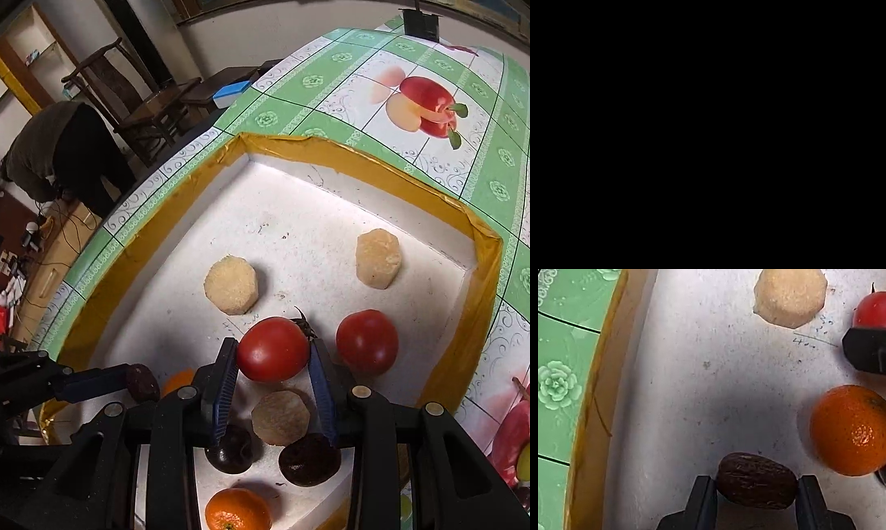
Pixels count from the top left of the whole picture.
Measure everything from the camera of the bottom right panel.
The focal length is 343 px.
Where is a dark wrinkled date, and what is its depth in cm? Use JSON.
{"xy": [757, 480], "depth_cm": 11.3}
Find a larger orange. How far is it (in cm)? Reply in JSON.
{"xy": [854, 430], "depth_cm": 11.5}
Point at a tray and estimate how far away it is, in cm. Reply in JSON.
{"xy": [639, 300], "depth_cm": 12.8}
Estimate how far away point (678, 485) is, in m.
0.126
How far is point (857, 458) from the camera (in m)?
0.116
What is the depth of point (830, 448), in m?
0.117
